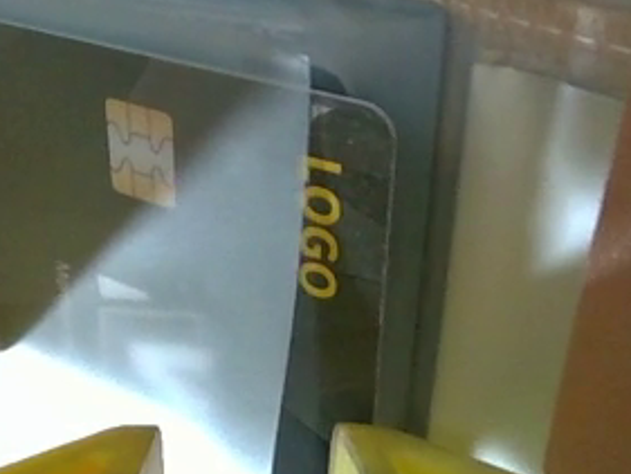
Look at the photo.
Input: Estimate, in the real 3D scene, the distance from pixel column 629, row 30 to pixel column 450, row 156. (Unit: millimeters) Tell me briefly.
Output: Just about 18 mm.
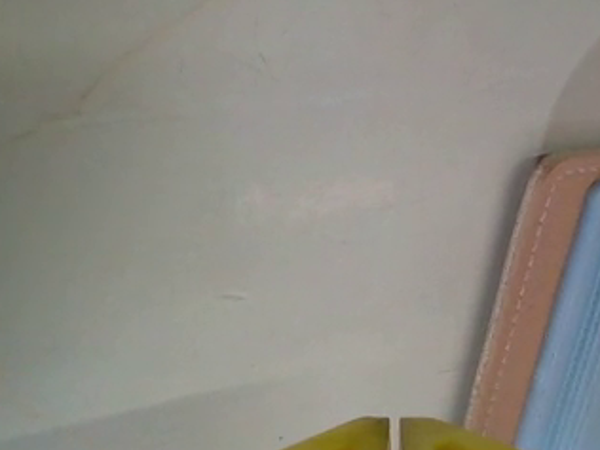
Input: Estimate, in the real 3D scene, the distance from pixel column 67, row 291 to pixel column 276, row 433. (Unit: millimeters) Tell me briefly.
Output: Just about 46 mm.
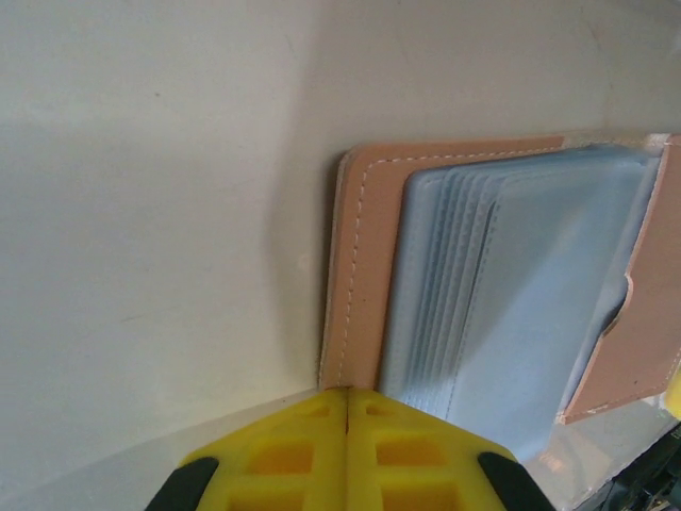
Input: Estimate, in the real 3D scene, the distance from pixel column 169, row 287 to pixel column 632, row 467. (Unit: millimeters) Tell me briefly.
Output: Just about 377 mm.
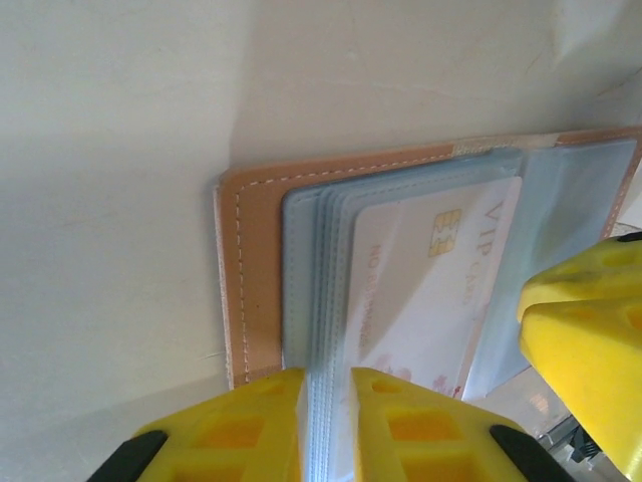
Input: Estimate, in the real 3D scene, the distance from pixel column 454, row 391 to pixel column 126, row 233. (Unit: millimeters) Tell me briefly.
Output: Just about 117 mm.
